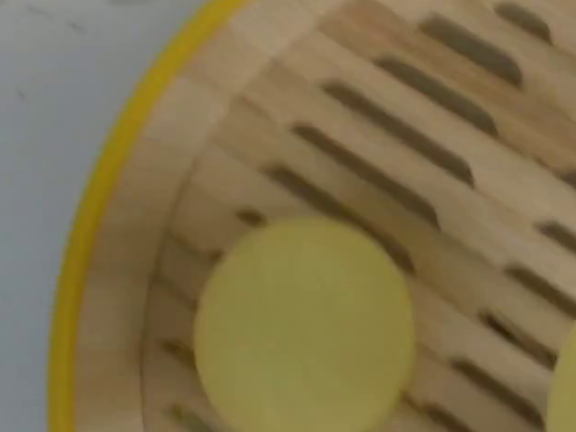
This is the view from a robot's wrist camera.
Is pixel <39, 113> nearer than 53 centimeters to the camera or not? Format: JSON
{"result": true}

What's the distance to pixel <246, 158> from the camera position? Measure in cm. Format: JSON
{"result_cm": 26.0}

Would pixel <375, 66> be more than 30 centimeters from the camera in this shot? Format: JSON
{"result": false}

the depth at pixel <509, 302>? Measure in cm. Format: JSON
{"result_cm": 22.8}

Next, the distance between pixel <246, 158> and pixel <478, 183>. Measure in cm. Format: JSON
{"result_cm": 7.1}

